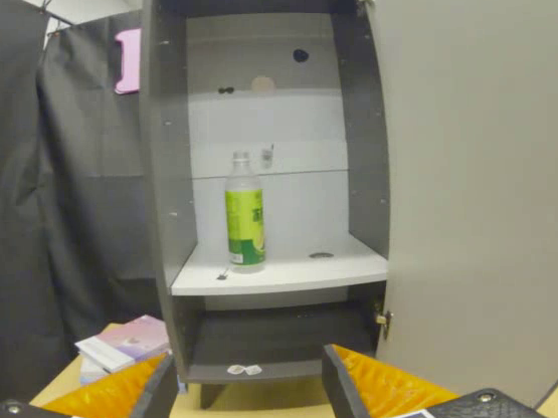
- camera to the cabinet shelf near (x=293, y=273) distance pls
- 550 millimetres.
- Tell me how far it is between point (x=397, y=349) and the cabinet shelf near (x=293, y=273).
- 240 millimetres.
- Give me the depth of point (x=126, y=188).
- 1040 millimetres.
- How far does point (x=230, y=83) lie from the point of view of this shot?
- 726 millimetres.
- Depth of point (x=251, y=415) from the viewer?
- 562 millimetres.
- Along the viewing direction, how far away is point (x=151, y=17)?
- 402 millimetres.
- How far does point (x=381, y=349) lie from the point of view of this shot?
- 535 millimetres.
